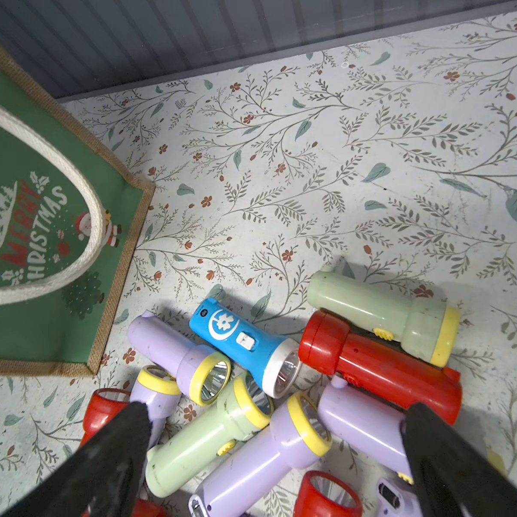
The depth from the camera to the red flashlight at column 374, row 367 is 222 mm.
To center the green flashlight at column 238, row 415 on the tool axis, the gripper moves 33 mm left and 124 mm down.
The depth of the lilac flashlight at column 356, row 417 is 214 mm.
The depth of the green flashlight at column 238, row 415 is 232 mm.
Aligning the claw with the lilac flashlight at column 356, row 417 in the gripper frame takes 56 mm right and 109 mm down.
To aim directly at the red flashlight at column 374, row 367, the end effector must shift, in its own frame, down.
